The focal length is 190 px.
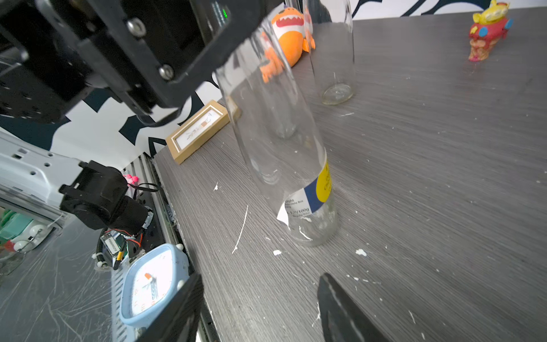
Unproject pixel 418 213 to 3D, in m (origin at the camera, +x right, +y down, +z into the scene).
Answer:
(0.181, 0.045, 0.222)

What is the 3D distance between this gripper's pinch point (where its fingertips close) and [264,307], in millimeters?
170

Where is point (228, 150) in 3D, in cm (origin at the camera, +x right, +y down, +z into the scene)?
(-8.3, -4.7, 45.0)

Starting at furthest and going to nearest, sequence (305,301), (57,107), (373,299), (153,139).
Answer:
(153,139) → (305,301) → (373,299) → (57,107)

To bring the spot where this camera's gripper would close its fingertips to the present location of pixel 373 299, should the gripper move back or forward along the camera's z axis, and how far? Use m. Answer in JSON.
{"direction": "forward", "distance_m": 0.100}

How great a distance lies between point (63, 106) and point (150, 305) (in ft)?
0.796

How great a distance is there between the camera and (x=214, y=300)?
26.1 cm

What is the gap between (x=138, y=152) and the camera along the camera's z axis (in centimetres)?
63.6

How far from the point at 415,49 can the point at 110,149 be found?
2.705 ft

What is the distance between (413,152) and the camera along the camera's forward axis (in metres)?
0.266

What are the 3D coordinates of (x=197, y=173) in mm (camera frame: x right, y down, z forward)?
(-155, 3, 449)

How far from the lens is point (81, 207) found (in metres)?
0.302

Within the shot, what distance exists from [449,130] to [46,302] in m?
0.783

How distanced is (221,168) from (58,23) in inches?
13.41

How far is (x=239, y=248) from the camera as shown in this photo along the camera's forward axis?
292mm

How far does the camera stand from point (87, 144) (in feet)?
1.822

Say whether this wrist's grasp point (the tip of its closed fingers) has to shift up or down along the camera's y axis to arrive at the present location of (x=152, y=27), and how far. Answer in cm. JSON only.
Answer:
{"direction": "up", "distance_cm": 11.9}

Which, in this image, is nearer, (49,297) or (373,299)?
(373,299)

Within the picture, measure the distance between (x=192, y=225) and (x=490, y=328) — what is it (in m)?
0.379

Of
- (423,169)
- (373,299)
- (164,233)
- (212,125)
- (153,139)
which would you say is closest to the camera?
(373,299)

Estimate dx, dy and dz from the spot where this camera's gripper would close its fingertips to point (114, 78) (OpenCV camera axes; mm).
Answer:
(-84, -100, 12)

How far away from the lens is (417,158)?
26.0cm

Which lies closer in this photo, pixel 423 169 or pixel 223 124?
pixel 423 169

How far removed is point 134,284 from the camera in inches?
11.50

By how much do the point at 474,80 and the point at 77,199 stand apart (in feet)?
2.085

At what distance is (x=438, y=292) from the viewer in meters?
0.180

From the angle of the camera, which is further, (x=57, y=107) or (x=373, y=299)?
(x=373, y=299)
